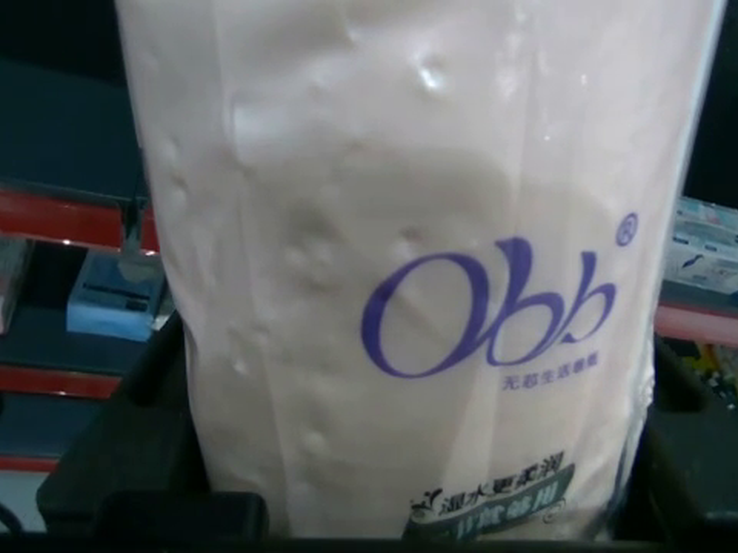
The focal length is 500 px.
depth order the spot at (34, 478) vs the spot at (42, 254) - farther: spot at (34, 478)
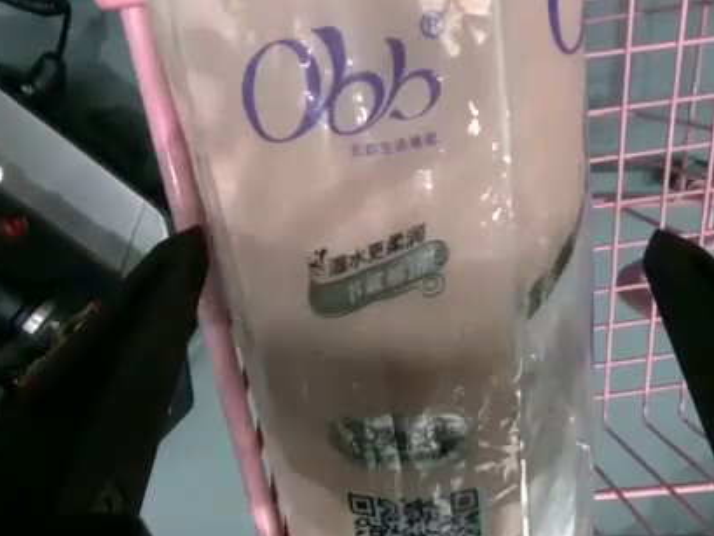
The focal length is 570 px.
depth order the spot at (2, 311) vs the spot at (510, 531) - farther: spot at (2, 311)
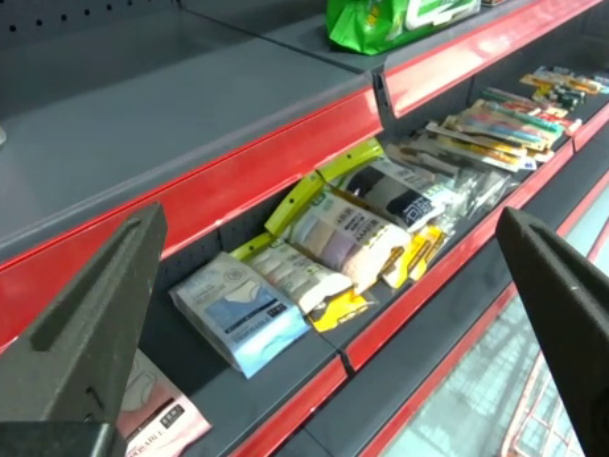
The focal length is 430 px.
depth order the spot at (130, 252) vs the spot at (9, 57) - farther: spot at (9, 57)
